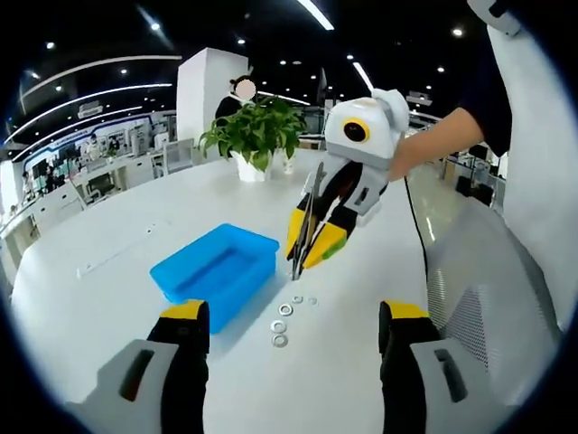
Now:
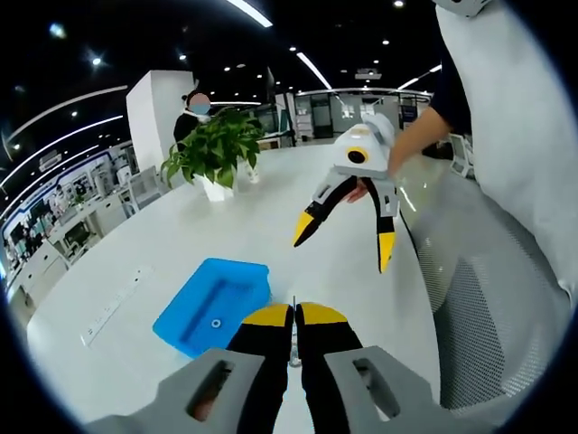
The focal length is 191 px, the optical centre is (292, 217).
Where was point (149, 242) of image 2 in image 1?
[171, 202]
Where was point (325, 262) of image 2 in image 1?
[335, 257]
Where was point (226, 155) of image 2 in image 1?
[266, 139]
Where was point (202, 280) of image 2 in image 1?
[213, 242]
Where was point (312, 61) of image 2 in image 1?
[367, 73]
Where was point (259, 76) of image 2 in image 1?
[313, 77]
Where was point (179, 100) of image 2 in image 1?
[228, 83]
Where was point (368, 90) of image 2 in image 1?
[417, 115]
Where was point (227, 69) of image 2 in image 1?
[282, 62]
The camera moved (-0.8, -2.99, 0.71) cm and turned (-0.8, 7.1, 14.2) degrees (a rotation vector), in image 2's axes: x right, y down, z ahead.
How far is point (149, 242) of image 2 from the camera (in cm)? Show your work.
Same point in image 1: (171, 202)
Lens distortion: too large to triangulate
Depth ≈ 48.2 cm
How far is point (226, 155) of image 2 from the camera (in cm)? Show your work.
Same point in image 1: (266, 139)
Lens distortion: too large to triangulate
Depth ≈ 56.7 cm
